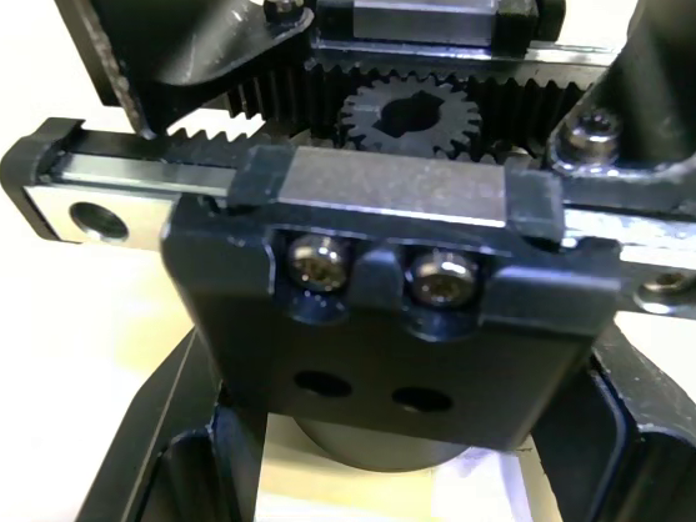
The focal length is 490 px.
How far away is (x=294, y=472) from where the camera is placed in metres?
0.092

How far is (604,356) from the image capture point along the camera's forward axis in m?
0.065

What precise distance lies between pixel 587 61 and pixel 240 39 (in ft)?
0.145

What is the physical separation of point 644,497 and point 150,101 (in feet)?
0.243

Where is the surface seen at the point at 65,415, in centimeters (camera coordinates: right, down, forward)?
(-5.6, 3.1, 9.8)

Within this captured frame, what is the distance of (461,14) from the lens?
6.0cm

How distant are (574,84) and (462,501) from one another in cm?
7.0

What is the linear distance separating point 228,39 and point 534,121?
0.132 feet

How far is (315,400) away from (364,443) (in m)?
0.023

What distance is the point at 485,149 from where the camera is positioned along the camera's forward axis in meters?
0.066

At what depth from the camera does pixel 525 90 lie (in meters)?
0.061

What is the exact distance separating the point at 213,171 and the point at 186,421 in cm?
3.0

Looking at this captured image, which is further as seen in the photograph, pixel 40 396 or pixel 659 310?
pixel 40 396

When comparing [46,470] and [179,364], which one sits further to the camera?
[46,470]

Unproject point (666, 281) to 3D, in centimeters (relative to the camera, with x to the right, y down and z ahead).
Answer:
(3.3, 0.2, 5.1)

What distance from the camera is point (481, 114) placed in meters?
0.065

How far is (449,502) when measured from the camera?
0.284ft

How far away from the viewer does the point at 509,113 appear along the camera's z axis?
6.4 cm

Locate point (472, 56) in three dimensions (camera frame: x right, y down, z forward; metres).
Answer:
(0.016, -0.026, 0.063)

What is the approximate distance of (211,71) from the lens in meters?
0.059

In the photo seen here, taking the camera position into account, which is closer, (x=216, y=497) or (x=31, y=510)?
(x=216, y=497)
